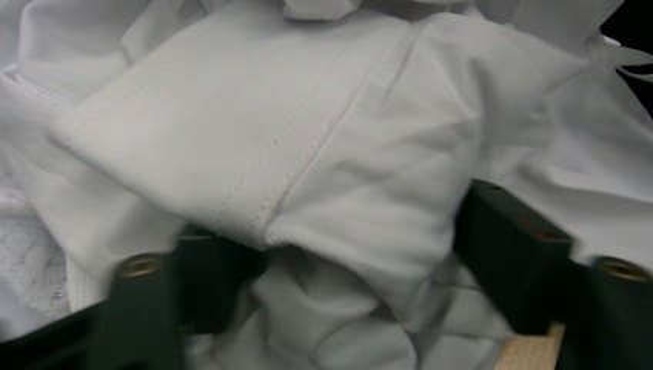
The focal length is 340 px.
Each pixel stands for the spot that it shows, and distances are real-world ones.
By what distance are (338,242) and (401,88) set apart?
4.0 cm

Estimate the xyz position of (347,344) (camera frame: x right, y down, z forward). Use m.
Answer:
(0.005, 0.038, 0.080)

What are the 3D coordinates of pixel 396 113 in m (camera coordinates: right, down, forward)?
(0.016, -0.017, 0.078)

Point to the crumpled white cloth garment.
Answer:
(308, 154)

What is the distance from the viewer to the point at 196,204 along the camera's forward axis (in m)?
0.074

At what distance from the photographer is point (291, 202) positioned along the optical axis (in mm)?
72

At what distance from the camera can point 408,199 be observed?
75mm

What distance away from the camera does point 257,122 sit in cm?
8.1

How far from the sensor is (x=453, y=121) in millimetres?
78

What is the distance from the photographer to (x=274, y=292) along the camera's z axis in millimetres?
79

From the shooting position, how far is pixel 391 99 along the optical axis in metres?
0.079

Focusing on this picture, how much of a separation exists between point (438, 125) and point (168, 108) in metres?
0.067

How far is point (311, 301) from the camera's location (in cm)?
7.7

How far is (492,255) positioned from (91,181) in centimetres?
10.7
